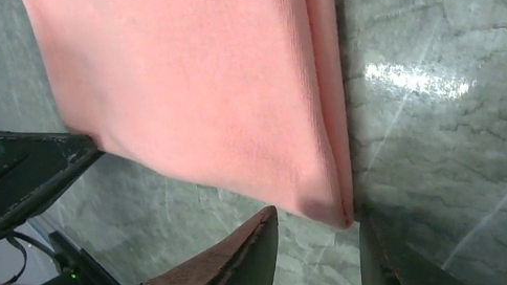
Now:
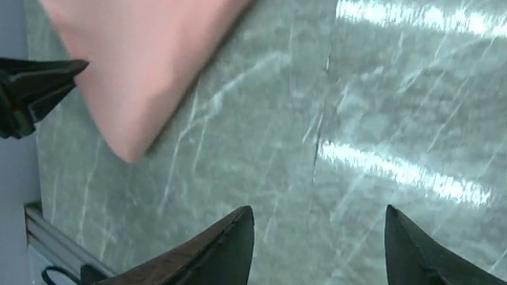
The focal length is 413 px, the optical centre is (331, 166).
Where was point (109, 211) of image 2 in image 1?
hidden
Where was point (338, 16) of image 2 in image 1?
out of view
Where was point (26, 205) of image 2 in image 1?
out of view
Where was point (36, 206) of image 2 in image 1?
hidden
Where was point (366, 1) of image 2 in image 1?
out of view
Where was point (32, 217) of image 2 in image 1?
hidden
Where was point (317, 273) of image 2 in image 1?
hidden
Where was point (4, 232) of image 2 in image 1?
out of view
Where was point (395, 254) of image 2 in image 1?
on the gripper
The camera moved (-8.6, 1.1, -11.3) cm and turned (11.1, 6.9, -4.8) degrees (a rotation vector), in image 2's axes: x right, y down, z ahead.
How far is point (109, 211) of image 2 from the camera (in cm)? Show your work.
Match in image 1: hidden, so can't triangulate
Depth by eye ≈ 51.3 cm
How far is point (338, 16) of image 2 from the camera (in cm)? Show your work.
Match in image 1: out of view, so can't triangulate
Depth by eye ≈ 28.0 cm
